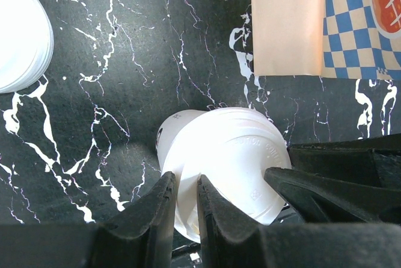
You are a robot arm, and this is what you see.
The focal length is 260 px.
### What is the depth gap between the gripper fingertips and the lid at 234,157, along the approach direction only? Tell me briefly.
10 millimetres.

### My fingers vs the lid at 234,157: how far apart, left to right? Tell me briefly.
Maybe 28 millimetres to the right.

